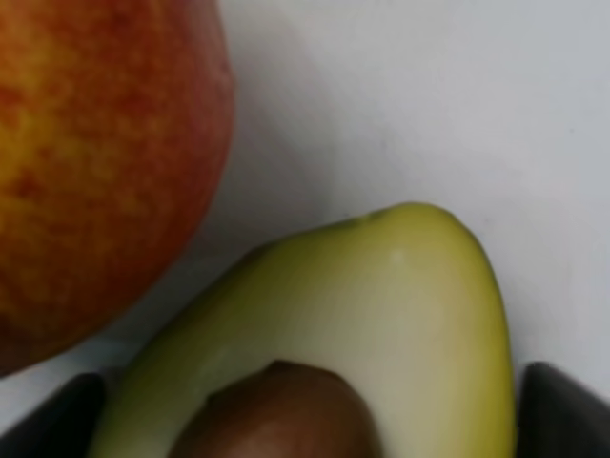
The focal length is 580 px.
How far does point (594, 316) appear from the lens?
132 millimetres

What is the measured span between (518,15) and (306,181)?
5.5 centimetres

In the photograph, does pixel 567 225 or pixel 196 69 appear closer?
pixel 196 69

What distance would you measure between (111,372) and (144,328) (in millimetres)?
13

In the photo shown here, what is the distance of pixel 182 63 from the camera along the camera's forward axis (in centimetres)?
6.1

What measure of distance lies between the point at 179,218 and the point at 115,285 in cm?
1.2

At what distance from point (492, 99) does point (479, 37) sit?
0.01 metres

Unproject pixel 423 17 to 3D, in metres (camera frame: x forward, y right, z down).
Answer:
(0.121, 0.024, -0.044)

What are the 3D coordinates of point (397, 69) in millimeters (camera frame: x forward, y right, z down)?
(122, 19, -34)

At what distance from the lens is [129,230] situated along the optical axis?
2.37 inches

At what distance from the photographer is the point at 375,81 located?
0.12 meters

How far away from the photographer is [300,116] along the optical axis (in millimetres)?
123

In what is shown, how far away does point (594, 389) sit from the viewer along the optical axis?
0.14m

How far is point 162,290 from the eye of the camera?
0.13 meters

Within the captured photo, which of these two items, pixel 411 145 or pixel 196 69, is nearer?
pixel 196 69

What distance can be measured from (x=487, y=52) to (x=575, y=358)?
71 mm

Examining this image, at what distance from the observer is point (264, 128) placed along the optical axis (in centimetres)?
12.3

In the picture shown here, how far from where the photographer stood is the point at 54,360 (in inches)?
5.13

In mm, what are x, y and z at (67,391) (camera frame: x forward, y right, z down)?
(103, -42, 28)

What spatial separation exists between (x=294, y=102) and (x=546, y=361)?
0.08 meters

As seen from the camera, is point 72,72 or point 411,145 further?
point 411,145
